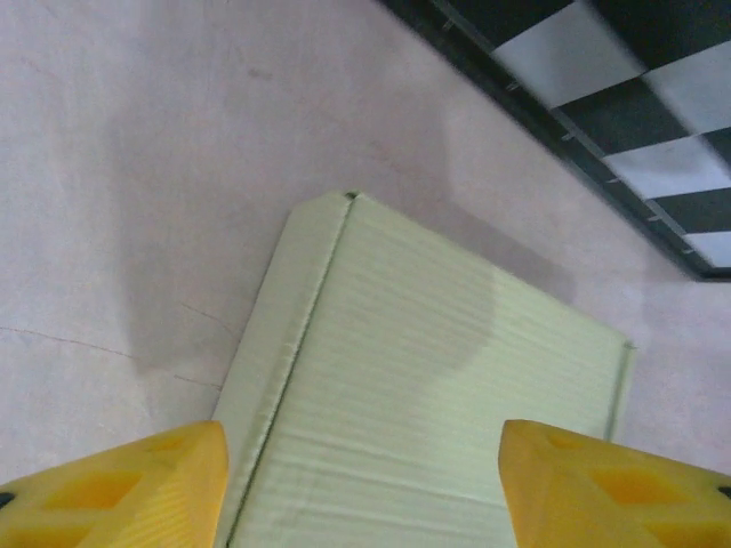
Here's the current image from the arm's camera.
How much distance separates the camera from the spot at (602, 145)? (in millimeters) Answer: About 207 mm
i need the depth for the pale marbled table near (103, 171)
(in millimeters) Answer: About 135 mm
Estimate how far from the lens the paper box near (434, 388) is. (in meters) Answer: About 0.140 m
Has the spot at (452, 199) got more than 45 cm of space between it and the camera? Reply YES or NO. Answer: NO
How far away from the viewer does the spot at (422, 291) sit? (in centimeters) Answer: About 13.8 cm
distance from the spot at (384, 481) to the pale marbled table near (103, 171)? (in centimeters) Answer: About 12.5 cm
